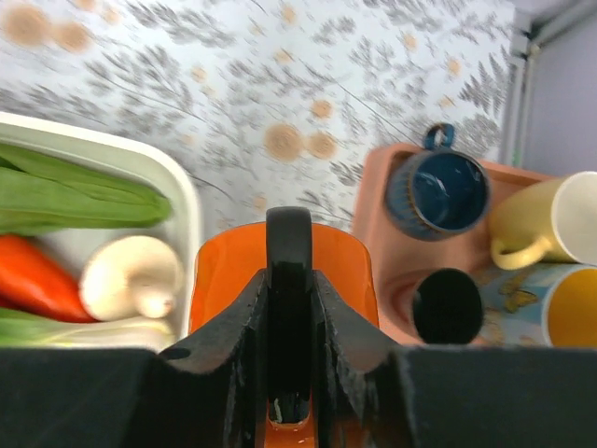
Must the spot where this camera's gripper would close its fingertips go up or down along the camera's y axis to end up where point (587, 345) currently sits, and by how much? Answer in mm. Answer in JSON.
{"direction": "down", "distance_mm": 82}

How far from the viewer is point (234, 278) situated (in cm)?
15.1

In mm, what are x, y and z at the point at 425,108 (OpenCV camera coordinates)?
(140, -127, 448)

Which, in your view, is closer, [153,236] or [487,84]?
[153,236]

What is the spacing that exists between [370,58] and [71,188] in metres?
0.324

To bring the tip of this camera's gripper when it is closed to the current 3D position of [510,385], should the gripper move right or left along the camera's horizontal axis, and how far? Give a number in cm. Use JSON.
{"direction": "right", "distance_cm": 2.0}

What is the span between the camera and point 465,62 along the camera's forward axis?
46.4cm

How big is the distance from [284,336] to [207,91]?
1.101 feet

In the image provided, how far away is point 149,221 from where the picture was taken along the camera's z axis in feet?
1.152

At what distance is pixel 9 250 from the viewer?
0.314 m

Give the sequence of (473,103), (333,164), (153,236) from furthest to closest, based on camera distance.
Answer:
(473,103) → (333,164) → (153,236)

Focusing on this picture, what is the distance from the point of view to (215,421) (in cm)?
5.5

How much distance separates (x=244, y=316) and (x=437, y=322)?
27.8 cm

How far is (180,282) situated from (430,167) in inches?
9.85

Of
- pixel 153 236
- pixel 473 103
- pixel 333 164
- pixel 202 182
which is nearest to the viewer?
pixel 153 236

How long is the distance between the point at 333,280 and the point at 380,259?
0.258m

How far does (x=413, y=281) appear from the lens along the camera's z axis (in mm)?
332

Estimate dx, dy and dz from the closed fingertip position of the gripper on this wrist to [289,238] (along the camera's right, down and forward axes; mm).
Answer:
(0, -15, -17)

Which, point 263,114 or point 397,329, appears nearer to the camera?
point 397,329

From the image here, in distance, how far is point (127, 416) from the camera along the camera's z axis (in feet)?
0.099

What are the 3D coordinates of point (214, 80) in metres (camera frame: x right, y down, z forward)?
(-0.085, -0.143, 0.402)

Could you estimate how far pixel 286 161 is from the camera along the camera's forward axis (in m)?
0.410

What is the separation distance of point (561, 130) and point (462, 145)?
0.130 metres

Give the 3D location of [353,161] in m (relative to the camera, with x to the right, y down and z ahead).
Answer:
(0.057, -0.065, 0.425)

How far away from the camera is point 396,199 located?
1.211 ft

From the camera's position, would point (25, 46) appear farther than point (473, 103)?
No

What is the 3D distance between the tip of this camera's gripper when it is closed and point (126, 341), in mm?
203
